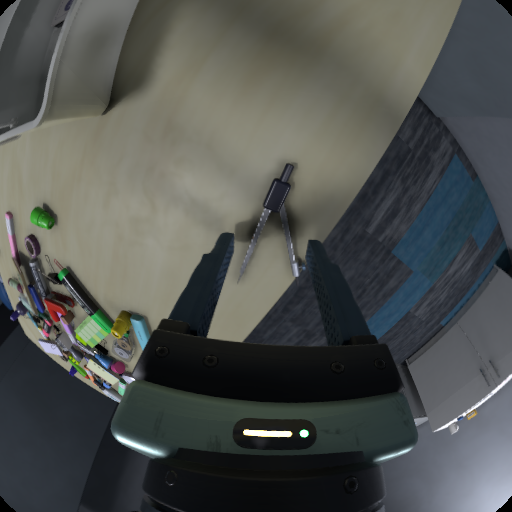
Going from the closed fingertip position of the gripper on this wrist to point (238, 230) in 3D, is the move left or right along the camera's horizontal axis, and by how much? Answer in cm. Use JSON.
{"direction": "left", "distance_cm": 2.7}

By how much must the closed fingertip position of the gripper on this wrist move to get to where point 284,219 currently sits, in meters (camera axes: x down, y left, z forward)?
(-0.020, -0.011, -0.004)

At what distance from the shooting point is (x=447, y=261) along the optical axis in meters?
0.973

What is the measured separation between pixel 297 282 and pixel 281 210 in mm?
71

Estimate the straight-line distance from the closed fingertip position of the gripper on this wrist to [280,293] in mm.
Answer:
63

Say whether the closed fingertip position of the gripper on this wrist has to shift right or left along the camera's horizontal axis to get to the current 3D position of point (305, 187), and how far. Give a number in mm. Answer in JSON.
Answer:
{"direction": "right", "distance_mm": 27}

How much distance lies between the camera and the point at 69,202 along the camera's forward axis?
0.565 ft

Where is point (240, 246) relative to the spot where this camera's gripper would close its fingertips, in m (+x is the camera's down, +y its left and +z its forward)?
(0.000, 0.025, 0.019)

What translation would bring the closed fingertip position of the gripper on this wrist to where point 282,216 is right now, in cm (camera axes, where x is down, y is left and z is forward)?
(-2.2, -0.9, -0.5)

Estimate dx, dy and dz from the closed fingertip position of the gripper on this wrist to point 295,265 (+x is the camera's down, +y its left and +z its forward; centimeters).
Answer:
(1.7, -2.3, 1.5)

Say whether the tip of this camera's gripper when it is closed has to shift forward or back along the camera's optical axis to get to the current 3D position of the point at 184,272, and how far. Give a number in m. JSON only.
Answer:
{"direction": "forward", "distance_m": 0.037}

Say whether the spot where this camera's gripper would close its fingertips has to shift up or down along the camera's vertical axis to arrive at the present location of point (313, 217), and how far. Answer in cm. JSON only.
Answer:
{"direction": "up", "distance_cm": 2.4}

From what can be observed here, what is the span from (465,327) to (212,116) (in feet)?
6.700

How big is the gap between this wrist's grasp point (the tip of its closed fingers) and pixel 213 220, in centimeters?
5.3

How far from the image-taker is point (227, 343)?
0.060m

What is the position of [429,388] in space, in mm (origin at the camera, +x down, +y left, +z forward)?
(1075, -1408, 1059)

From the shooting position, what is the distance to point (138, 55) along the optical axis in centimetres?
10.3

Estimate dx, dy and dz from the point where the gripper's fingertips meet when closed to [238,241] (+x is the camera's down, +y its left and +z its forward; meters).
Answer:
(-0.004, 0.027, 0.017)

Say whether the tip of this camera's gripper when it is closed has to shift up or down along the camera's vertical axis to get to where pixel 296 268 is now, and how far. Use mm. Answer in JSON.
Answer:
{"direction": "down", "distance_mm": 20}
